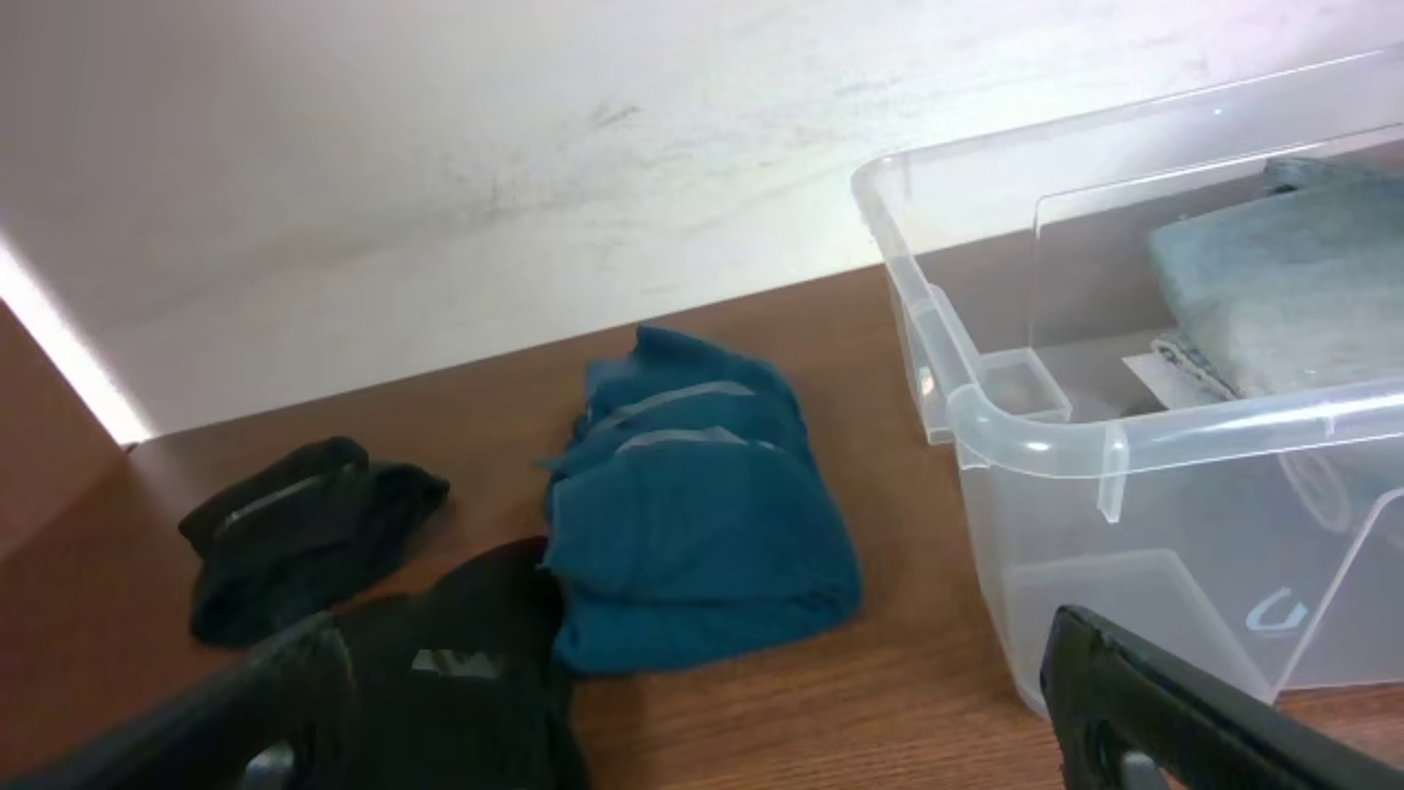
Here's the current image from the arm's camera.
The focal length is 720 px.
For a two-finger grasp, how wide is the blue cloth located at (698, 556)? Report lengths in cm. About 11.6 cm
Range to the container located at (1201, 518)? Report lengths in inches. About 7.0 in
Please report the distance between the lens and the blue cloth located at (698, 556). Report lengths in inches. About 10.9 in
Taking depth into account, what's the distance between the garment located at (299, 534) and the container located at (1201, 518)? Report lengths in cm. About 41.2 cm
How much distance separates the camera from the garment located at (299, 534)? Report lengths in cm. About 39.1 cm
